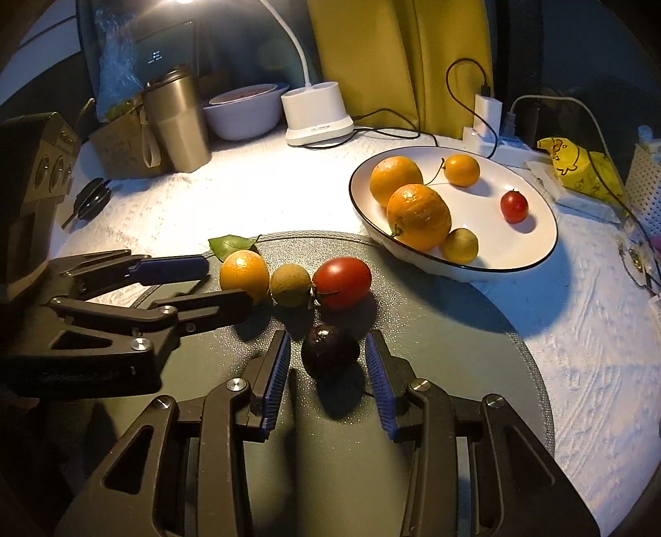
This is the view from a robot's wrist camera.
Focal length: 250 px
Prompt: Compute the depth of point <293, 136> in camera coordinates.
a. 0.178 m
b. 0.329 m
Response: b

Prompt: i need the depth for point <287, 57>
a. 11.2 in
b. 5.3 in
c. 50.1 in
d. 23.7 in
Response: a

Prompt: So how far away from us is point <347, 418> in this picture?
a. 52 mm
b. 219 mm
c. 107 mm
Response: c

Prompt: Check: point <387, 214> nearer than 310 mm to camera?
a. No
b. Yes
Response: b

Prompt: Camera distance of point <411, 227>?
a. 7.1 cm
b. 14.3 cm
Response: b

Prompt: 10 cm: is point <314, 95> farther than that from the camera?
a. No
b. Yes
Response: b

